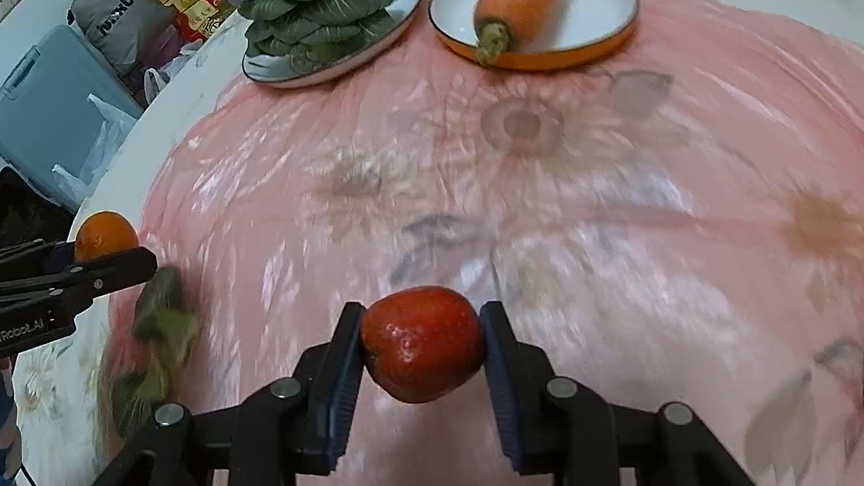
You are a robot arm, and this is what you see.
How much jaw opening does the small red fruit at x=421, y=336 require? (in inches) 1.2 in
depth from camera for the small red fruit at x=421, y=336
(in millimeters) 98 mm
